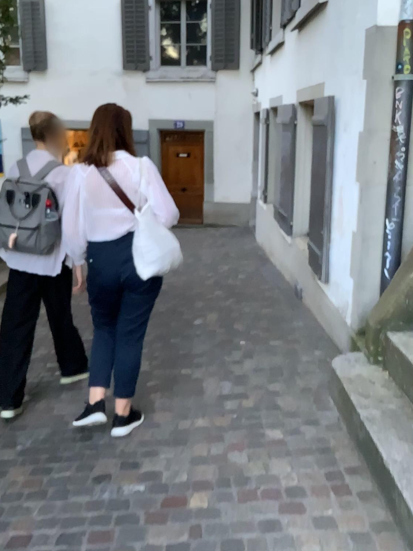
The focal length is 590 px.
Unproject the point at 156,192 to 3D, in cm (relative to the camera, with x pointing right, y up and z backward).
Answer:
(-24, 40, -282)

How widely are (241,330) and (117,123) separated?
2486 mm

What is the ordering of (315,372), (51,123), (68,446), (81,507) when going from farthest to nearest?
1. (315,372)
2. (51,123)
3. (68,446)
4. (81,507)

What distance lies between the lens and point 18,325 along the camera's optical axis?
3381 millimetres

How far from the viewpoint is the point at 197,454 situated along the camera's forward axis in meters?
2.89

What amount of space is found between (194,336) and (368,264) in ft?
5.17

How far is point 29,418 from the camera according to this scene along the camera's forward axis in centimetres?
338

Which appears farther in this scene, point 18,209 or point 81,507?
point 18,209

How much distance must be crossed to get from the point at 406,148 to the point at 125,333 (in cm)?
196

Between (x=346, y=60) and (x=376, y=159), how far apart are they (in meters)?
0.74

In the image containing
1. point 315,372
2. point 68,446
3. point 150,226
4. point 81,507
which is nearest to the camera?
point 81,507

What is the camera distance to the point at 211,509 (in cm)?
245

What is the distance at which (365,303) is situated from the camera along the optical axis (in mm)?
3888

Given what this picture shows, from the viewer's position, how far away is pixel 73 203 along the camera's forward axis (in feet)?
10.0

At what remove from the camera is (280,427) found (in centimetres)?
313

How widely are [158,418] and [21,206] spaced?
53.9 inches

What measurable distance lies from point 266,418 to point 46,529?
1.28 meters

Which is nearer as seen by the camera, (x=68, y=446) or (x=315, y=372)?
(x=68, y=446)

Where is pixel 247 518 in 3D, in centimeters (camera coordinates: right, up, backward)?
(16, -95, -239)

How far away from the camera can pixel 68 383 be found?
3854mm

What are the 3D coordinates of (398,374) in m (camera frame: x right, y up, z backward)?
(1.01, -0.52, -3.12)

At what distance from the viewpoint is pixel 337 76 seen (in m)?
4.15

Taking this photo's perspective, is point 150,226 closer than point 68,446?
Yes
